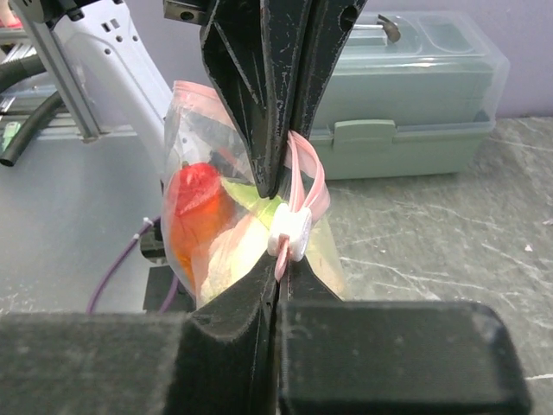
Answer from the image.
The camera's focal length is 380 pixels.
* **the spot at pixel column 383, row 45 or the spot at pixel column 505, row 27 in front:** the spot at pixel column 383, row 45
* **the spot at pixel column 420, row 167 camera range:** 24.5 inches
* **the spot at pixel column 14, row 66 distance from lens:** 34.8 inches
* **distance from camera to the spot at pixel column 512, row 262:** 20.7 inches
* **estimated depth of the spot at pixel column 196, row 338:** 1.5 inches
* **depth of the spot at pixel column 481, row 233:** 22.2 inches
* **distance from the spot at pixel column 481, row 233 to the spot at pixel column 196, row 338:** 24.4 inches
